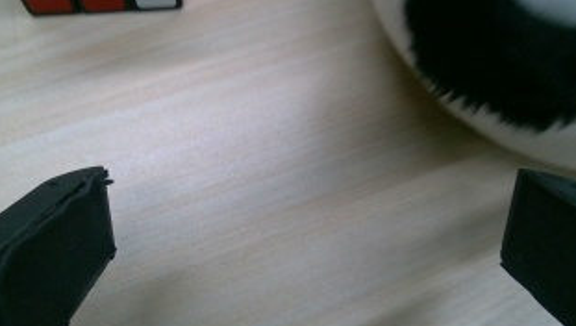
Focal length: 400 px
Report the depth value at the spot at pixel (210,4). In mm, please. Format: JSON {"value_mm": 153}
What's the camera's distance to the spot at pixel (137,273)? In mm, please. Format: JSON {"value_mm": 109}
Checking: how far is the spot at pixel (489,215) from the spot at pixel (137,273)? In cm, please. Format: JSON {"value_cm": 10.5}
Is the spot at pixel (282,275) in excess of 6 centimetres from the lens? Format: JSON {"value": true}
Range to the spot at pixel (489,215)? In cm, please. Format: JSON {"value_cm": 12.4}
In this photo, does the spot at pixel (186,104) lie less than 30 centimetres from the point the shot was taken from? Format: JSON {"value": true}
